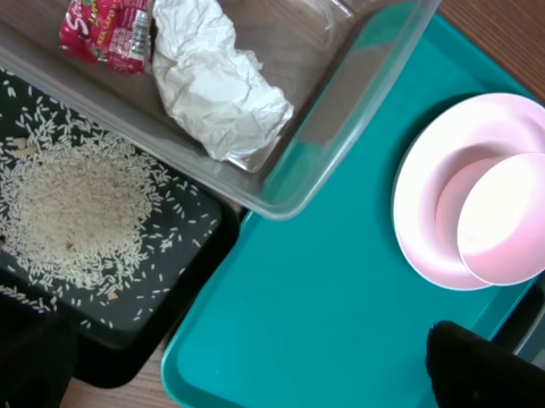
### From the tips of the fingers, how far forward along the approach axis is the white tissue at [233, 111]? I need it in meters. No need to be exact.
0.19 m.

### Move the end effector until it points at the red snack wrapper — how far in each direction, sideways and vertical? I need it in meters. No need to be exact.
Left by 0.10 m / up by 0.07 m.

### What distance is the teal tray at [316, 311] from the robot's fingertips? I need it in meters. No need to be exact.
0.28 m.

### is the white tissue more right than the gripper fingers
No.

### How far is the red snack wrapper beyond where the jaws currently end, along the gripper axis? I need it in meters. No need to be exact.
0.21 m.

